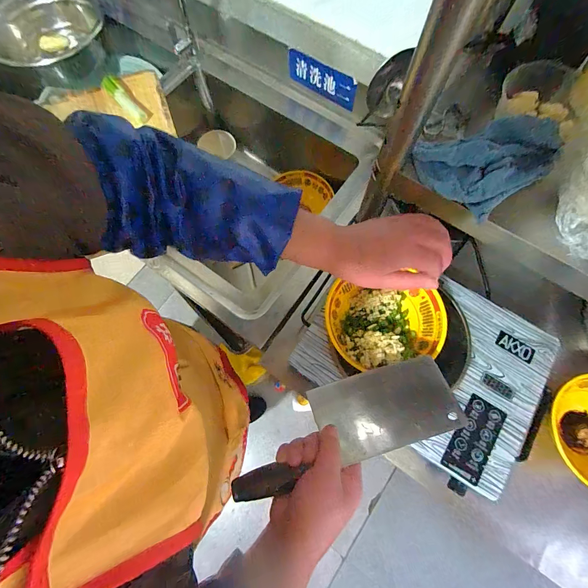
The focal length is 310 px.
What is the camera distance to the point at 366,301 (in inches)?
18.61

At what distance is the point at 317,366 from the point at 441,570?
3.841ft

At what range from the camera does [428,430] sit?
0.350 meters

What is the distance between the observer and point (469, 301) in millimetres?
520

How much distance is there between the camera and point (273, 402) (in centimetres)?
124.1

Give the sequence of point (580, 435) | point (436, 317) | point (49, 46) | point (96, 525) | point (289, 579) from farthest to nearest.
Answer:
point (49, 46) → point (580, 435) → point (436, 317) → point (289, 579) → point (96, 525)

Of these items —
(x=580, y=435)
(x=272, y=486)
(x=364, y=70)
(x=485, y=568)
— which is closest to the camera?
(x=272, y=486)

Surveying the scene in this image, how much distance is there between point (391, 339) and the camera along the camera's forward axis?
44.0cm

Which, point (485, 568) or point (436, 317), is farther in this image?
point (485, 568)

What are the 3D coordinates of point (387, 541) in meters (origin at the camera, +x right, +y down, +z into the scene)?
(0.342, 0.907, 1.125)

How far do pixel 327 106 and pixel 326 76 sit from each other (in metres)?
0.061

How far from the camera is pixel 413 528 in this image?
113.3 cm

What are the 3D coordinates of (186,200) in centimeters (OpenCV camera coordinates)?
(-10.3, -9.0, 29.4)

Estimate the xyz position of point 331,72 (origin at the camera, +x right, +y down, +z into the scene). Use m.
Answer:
(0.081, -0.482, 0.666)

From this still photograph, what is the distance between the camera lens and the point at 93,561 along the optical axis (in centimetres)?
14.4

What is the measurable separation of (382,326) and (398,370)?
105 millimetres

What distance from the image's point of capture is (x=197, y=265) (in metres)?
0.612

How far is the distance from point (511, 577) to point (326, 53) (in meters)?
1.675

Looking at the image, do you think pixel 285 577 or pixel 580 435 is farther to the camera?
pixel 580 435

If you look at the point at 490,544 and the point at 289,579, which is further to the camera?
the point at 490,544

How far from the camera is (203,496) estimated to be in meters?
0.215

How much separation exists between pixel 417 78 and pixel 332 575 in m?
1.422

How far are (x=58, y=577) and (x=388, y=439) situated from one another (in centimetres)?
30.0
